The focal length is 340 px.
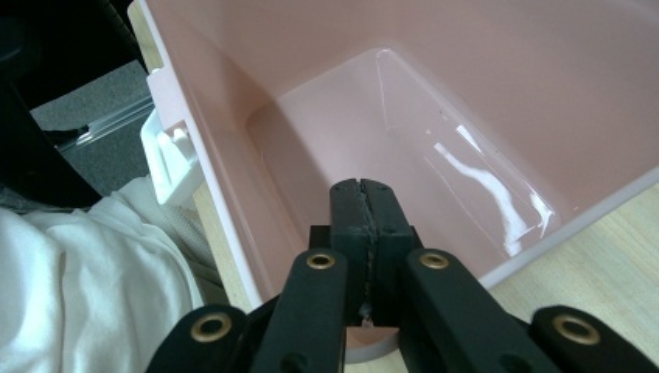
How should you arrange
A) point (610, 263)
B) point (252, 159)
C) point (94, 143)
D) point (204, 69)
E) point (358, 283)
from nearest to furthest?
point (358, 283) → point (610, 263) → point (204, 69) → point (252, 159) → point (94, 143)

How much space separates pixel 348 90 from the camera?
0.276m

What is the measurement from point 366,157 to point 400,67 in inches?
3.54

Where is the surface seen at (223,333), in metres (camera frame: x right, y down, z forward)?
(-0.017, 0.024, 0.054)

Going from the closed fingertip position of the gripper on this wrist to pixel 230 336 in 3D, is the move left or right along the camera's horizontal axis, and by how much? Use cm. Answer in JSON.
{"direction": "left", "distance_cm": 2.4}

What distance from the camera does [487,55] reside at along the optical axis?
0.674 ft

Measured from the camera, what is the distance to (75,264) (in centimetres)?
22.7

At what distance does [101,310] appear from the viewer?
8.36 inches

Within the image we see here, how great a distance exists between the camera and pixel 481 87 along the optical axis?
0.727 feet

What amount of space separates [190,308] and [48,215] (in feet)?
0.499

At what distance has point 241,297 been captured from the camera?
0.212 metres

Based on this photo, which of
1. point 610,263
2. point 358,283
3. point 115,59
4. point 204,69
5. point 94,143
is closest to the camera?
point 358,283

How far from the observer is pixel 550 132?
0.613 ft

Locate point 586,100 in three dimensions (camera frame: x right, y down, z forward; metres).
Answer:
(0.124, -0.041, 0.161)

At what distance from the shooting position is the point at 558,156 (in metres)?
0.189

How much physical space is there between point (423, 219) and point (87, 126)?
1.392 metres

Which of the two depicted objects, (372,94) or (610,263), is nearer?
(610,263)

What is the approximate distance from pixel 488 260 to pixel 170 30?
223mm

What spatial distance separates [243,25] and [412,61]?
0.135m

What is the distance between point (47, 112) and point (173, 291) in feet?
4.842

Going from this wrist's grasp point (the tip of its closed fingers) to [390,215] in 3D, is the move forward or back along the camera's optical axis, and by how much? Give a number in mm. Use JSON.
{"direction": "back", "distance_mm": 27}

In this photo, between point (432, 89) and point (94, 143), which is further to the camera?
point (94, 143)

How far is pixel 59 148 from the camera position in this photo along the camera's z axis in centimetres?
117.3

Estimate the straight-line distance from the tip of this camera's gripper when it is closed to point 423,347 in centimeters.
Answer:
5.4

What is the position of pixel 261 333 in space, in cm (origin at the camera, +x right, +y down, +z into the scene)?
(-1.2, 2.7, 6.3)

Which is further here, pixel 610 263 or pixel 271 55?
pixel 271 55

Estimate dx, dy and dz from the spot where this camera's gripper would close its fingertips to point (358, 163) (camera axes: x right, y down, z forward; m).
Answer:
(0.012, -0.022, 0.129)
